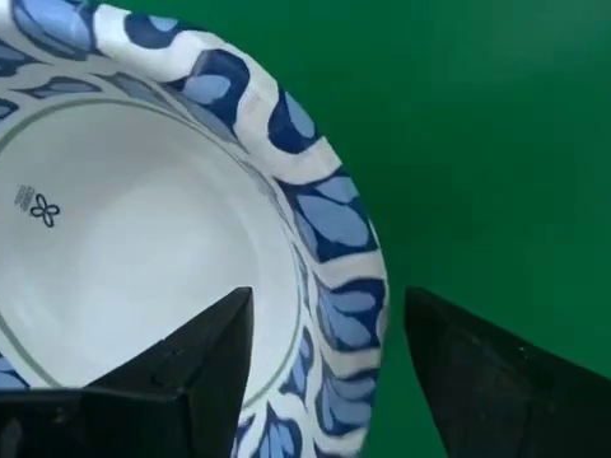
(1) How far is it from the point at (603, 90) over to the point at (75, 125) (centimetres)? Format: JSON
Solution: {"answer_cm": 15.8}
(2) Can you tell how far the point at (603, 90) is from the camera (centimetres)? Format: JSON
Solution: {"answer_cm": 11.5}
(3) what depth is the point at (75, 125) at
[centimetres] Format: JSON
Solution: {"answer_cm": 13.1}
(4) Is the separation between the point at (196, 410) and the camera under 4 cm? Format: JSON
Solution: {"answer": false}
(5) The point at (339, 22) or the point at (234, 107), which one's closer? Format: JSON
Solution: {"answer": "point at (234, 107)"}
